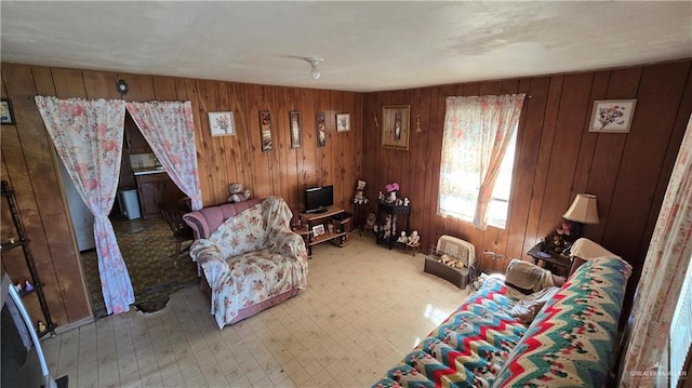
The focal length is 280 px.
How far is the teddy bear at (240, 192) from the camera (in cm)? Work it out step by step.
Endpoints: (229, 193), (251, 193)
Real size: about 25.9 cm
Size in pixels = 251 - 229 = 22 px
Depth = focal length * real size / size in pixels = 280 * 25.9 / 22 = 329.6 cm
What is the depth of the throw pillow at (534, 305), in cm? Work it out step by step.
Endpoints: (555, 286), (523, 323)
Real size: about 35.6 cm
Size in pixels = sqrt((555 - 523)^2 + (323 - 286)^2) = 49 px
Depth = focal length * real size / size in pixels = 280 * 35.6 / 49 = 203.4 cm
